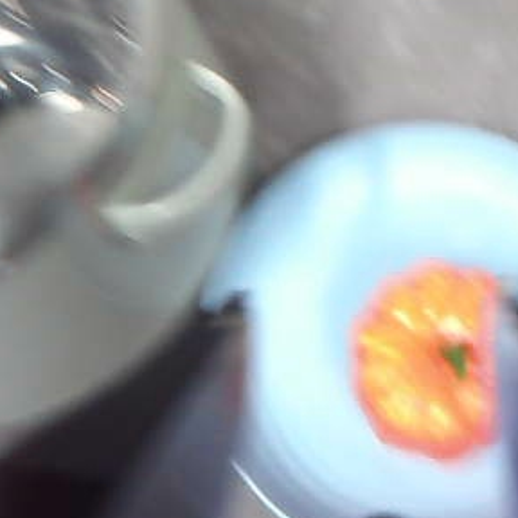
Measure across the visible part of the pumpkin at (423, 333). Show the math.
Actual size ≈ 7.7 cm
Opposite edges: (419, 454), (427, 260)
Size in the image = √((427 - 419)² + (454 - 260)²) = 194 px
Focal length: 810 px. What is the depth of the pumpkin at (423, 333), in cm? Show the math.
Depth = focal length × actual size / size in the image = 810 × 7.7 / 194 = 32.1 cm
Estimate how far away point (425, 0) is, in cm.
48.4
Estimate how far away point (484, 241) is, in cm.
40.0
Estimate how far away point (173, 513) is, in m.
0.091
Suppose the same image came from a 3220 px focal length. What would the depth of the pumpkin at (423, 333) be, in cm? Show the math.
Depth = focal length × actual size / size in the image = 3220 × 7.7 / 194 = 127.8 cm
